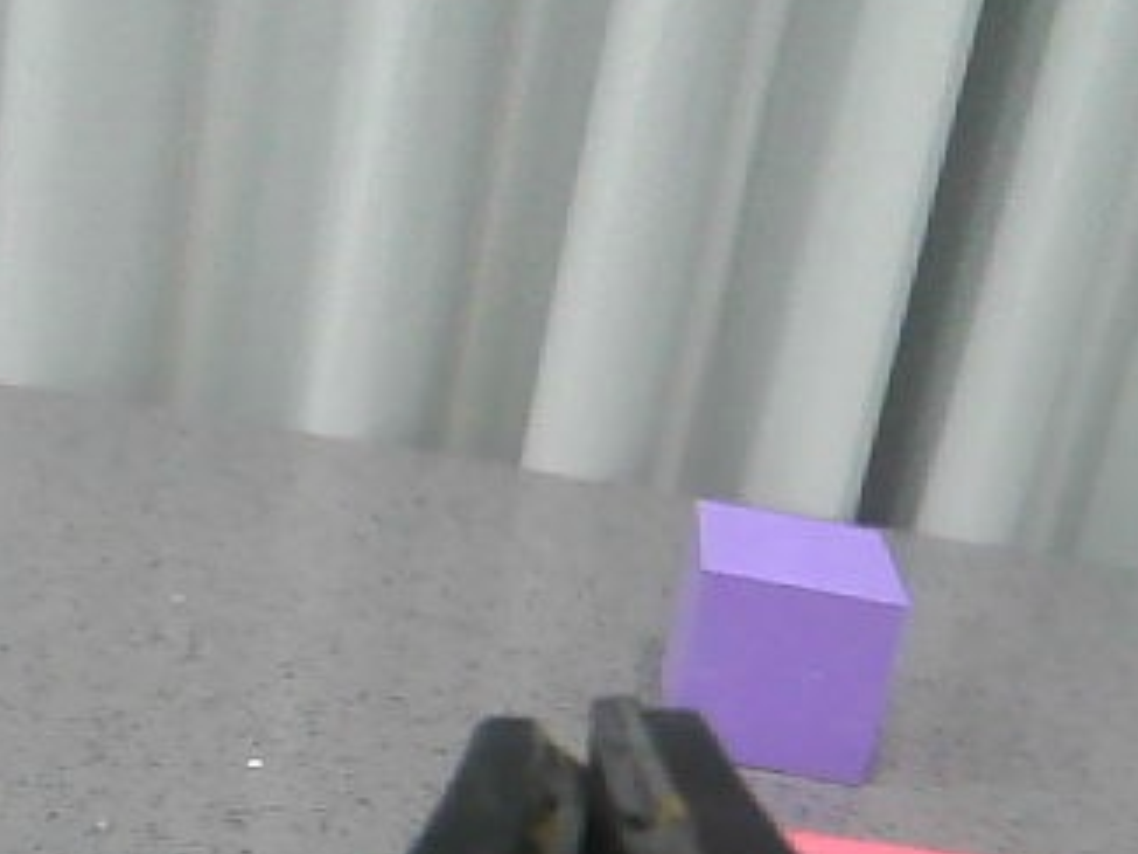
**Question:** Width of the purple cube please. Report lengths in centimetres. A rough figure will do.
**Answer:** About 6 cm

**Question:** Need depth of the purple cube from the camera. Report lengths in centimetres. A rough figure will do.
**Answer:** About 49 cm

